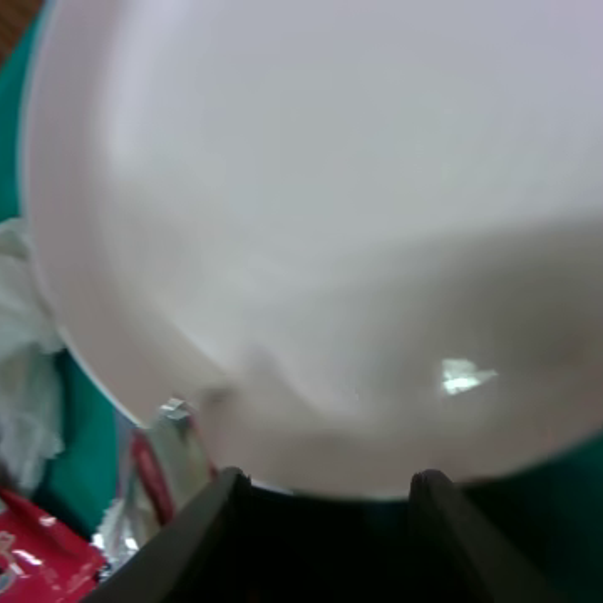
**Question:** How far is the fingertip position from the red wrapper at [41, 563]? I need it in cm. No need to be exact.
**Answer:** 9cm

